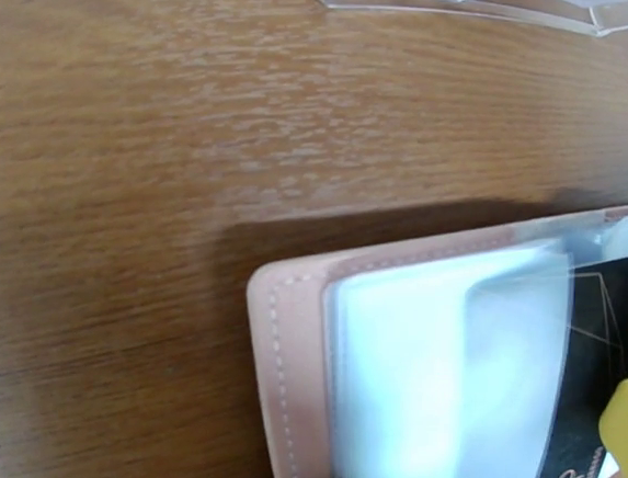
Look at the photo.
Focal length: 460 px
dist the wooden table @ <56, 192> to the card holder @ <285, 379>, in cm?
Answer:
5.2 cm or so.
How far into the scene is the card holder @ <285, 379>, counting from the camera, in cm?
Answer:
Its depth is about 7.9 cm.
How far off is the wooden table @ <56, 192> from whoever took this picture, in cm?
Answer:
About 6.9 cm.
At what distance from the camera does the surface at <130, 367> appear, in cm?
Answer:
Depth: 7.6 cm.
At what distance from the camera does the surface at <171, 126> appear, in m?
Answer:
It's about 0.074 m away.
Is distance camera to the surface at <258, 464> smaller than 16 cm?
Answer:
Yep
